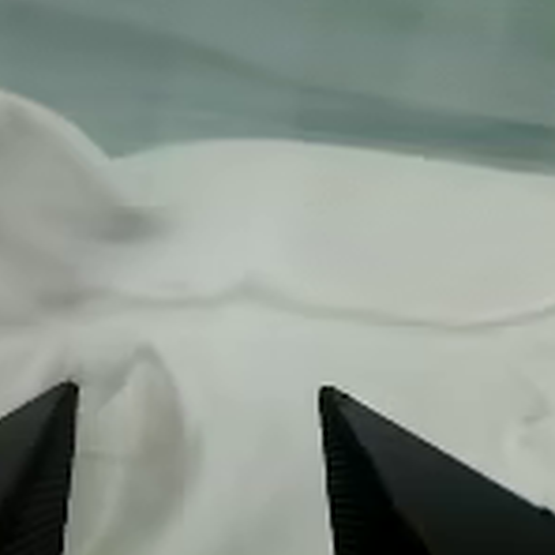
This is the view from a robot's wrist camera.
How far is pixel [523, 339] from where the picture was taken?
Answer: roughly 355 mm
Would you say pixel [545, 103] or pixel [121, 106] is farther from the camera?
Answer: pixel [545, 103]
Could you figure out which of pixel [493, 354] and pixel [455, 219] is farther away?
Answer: pixel [493, 354]
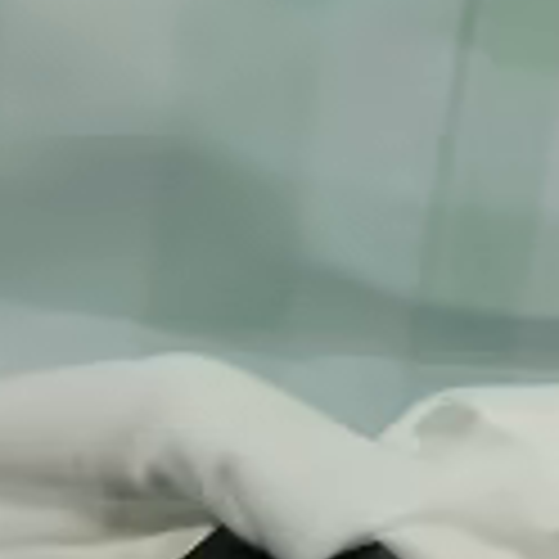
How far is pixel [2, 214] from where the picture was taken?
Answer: roughly 236 mm
